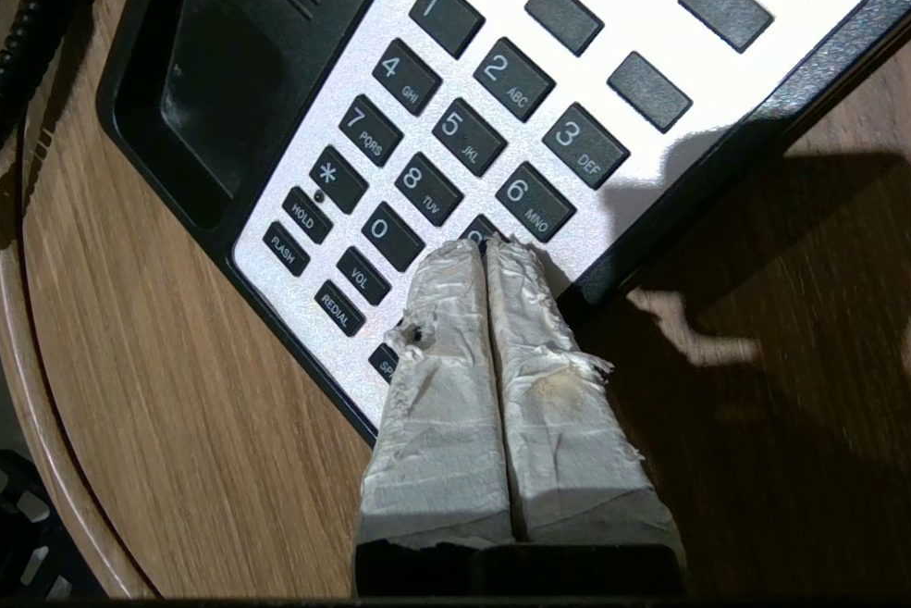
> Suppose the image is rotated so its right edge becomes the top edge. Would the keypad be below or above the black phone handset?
Above.
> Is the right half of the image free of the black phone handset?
Yes.
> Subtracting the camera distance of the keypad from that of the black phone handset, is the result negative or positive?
Positive.
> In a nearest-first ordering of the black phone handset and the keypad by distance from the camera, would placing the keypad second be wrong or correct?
Wrong.
